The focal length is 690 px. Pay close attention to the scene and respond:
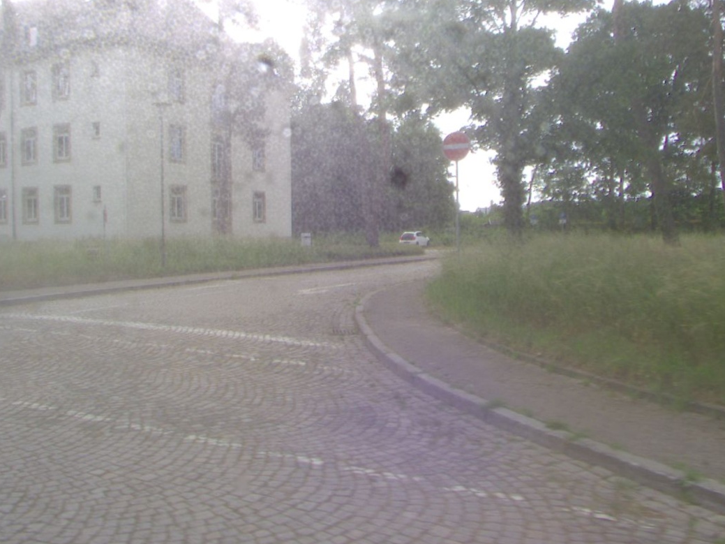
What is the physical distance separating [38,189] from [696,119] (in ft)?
132

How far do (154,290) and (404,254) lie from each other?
75.1 ft

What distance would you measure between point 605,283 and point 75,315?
31.0 ft

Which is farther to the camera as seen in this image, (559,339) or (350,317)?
(350,317)

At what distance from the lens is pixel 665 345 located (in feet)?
21.9

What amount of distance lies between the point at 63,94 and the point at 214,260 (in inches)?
913

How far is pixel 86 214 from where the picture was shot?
39428mm

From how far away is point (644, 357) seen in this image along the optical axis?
6.67 meters

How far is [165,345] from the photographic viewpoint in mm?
9354

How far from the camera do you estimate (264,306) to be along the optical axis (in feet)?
47.1

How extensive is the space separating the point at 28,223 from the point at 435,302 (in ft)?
121

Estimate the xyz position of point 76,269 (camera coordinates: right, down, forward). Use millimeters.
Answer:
(-8321, -64, 19702)

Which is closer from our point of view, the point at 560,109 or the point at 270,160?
the point at 560,109

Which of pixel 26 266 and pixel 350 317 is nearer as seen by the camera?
pixel 350 317

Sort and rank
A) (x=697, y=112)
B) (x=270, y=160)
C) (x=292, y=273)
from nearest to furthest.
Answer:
(x=292, y=273), (x=697, y=112), (x=270, y=160)

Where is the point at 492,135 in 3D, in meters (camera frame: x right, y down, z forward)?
(3.46, -3.49, 18.20)

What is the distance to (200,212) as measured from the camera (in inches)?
1707

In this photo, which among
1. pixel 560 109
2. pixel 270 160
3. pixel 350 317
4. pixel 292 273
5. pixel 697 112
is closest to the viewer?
pixel 350 317

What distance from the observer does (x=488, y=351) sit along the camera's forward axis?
854cm

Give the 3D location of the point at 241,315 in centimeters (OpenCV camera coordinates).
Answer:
(-227, 77, 1271)

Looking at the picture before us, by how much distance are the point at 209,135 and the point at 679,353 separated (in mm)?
40639

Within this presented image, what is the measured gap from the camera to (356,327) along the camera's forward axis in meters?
11.1

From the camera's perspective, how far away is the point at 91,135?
39.0 m
